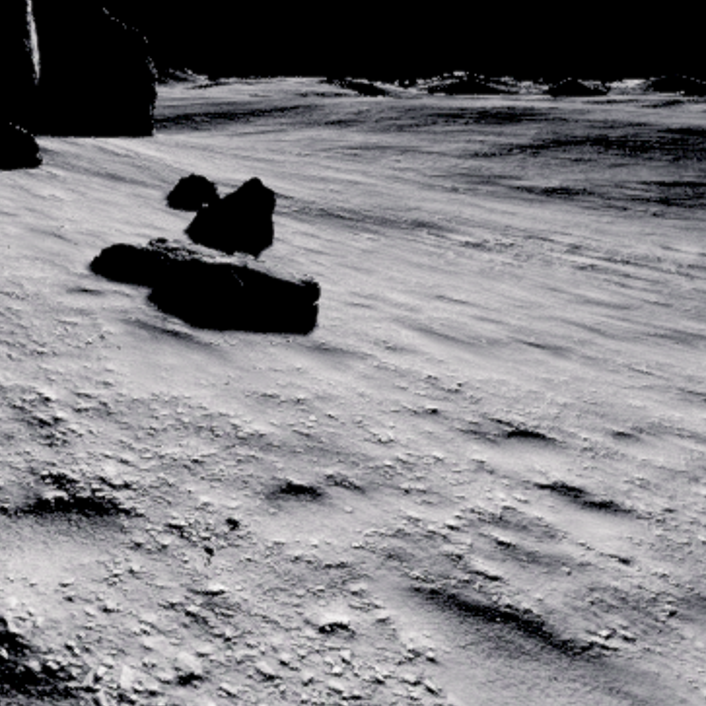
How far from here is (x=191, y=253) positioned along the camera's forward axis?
872 centimetres

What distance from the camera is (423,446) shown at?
5.19 m

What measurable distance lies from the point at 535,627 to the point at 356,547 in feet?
3.19

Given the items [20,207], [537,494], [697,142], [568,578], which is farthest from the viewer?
[697,142]

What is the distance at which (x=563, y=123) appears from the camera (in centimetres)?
5955

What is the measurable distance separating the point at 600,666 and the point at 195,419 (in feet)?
9.32

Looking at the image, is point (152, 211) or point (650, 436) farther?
point (152, 211)

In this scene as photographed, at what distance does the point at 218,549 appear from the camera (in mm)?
3249

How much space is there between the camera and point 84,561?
2873 millimetres

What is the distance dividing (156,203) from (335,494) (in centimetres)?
1244

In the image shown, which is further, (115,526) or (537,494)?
(537,494)

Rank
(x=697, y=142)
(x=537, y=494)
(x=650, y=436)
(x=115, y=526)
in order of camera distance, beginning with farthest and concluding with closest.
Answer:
(x=697, y=142), (x=650, y=436), (x=537, y=494), (x=115, y=526)

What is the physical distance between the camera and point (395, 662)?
290cm

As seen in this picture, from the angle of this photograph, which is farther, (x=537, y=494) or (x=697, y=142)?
(x=697, y=142)

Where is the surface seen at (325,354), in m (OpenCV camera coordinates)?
(-0.34, 0.01, 6.82)

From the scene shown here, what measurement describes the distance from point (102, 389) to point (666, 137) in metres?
58.8

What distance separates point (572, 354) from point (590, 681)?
701 cm

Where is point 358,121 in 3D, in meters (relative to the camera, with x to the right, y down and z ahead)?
(0.22, -24.43, 65.66)

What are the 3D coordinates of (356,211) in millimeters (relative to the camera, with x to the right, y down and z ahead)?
(-1, -5148, 22605)

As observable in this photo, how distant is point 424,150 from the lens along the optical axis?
46.2m

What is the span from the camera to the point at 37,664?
2.30 meters

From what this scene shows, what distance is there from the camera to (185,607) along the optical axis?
2.80 m

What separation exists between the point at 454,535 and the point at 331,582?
3.47 feet
